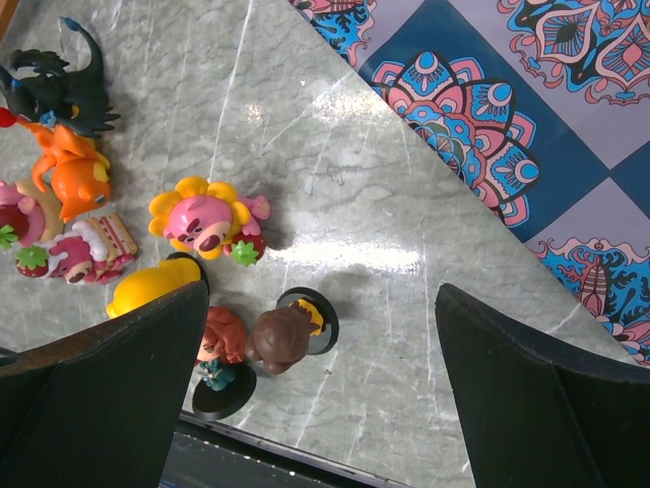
the orange toy at 79,177 left/right of gripper - Left.
fingertips to the orange toy at 79,177 along approach axis - 134 mm.
